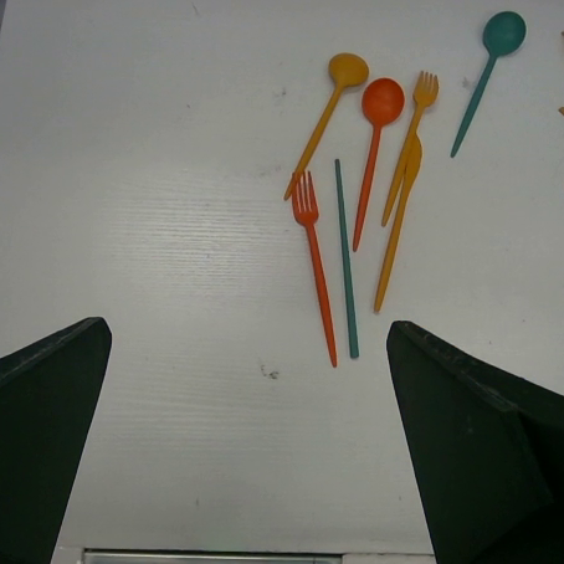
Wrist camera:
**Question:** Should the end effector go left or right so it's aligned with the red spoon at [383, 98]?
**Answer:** right

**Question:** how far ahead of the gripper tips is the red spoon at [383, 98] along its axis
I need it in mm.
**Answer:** ~343 mm

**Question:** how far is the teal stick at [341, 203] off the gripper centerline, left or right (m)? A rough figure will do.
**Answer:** right 0.07 m

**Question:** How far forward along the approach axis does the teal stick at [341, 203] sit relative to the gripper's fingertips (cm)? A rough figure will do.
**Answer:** ~26 cm

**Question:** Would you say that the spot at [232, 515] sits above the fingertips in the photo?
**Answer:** no

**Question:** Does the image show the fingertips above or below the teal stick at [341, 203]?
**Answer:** below

